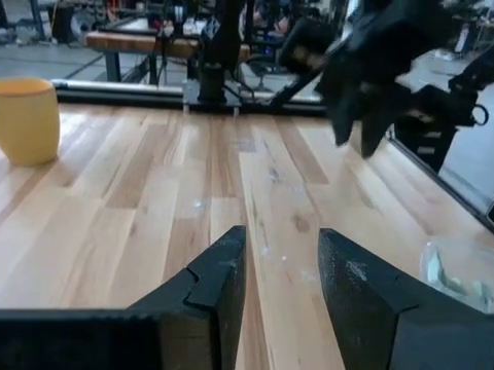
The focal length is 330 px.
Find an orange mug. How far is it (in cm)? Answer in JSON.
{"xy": [18, 99], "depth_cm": 40.9}
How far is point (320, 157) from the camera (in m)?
0.576
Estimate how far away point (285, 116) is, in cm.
74.8
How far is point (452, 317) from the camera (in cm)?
5.6
